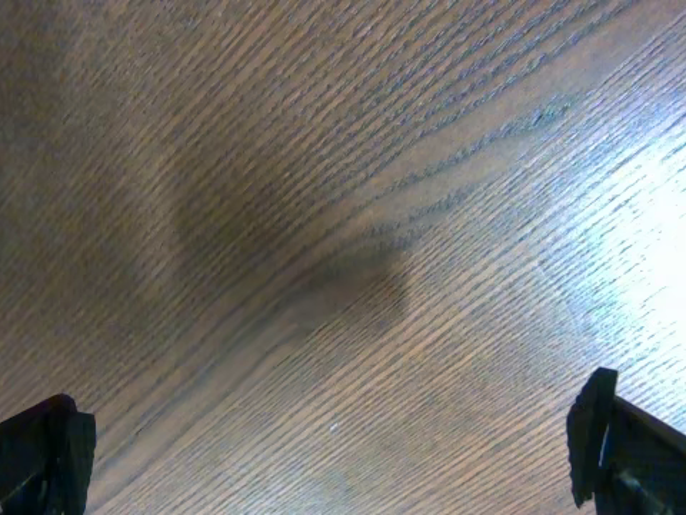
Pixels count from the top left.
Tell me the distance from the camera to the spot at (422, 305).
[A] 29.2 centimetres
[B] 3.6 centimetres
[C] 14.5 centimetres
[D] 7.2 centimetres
[C] 14.5 centimetres
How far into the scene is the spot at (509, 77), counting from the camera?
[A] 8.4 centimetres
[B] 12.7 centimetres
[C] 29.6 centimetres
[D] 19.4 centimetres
[B] 12.7 centimetres
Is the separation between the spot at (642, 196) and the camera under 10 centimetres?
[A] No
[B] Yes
[A] No
